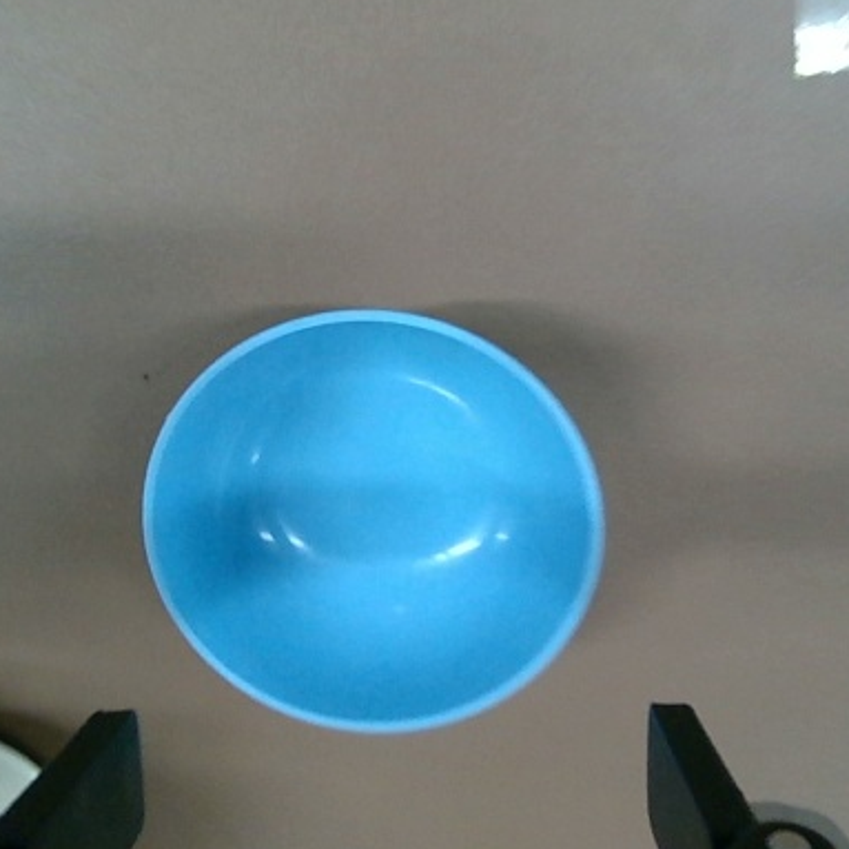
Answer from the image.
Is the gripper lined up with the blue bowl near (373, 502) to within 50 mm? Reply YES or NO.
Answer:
YES
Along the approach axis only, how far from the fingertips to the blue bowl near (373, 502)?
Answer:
about 139 mm
